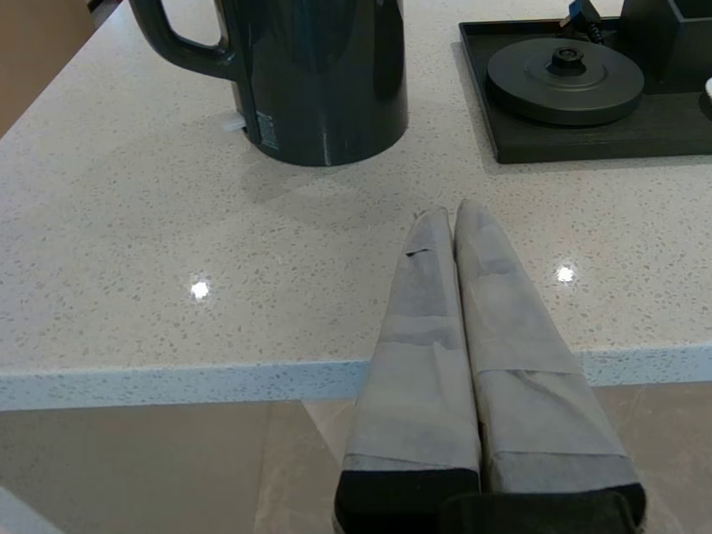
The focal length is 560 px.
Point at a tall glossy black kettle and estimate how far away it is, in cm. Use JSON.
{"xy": [307, 53], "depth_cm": 36.8}
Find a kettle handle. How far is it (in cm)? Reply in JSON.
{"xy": [207, 59], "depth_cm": 36.4}
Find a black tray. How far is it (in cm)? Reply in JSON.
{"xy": [676, 126], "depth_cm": 46.8}
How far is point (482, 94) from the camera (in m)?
0.489
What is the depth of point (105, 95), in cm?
54.1
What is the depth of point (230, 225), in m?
0.396
